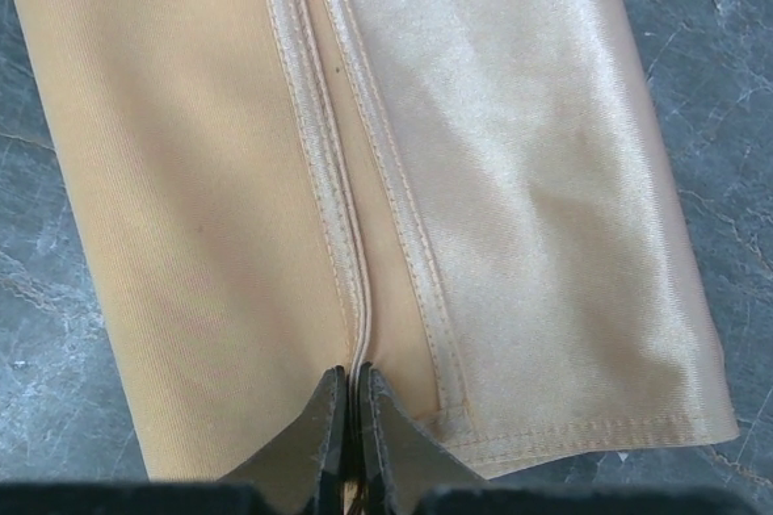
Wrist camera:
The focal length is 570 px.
[request] Sideways move to line up with the cloth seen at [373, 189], please. Measure in centimetres.
[reply] right by 0.5 centimeters
[request] How far does the cloth lie from the point of view of this shot? Measure in centimetres.
[reply] 15.4 centimeters
